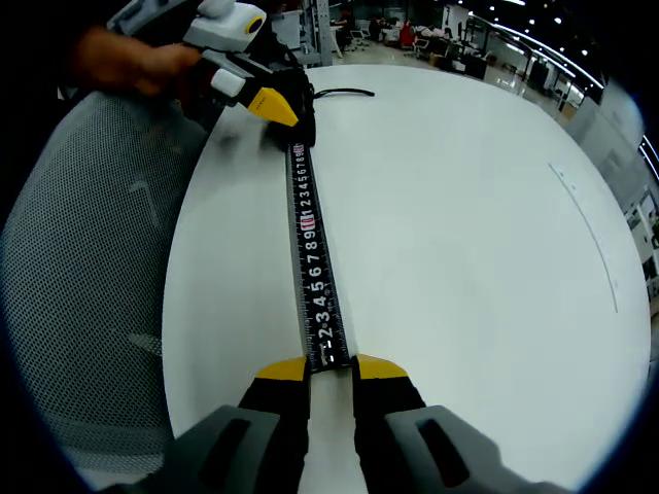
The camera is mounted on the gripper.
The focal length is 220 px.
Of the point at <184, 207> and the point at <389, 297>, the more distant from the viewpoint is the point at <184, 207>.
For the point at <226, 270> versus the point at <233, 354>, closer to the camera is the point at <233, 354>.
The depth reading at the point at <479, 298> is 0.137 m.
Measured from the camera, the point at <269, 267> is 0.160 m away.
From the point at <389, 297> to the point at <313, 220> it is 0.078 m.
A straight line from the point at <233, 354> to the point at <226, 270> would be 0.068 m long.
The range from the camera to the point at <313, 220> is 0.159 m.
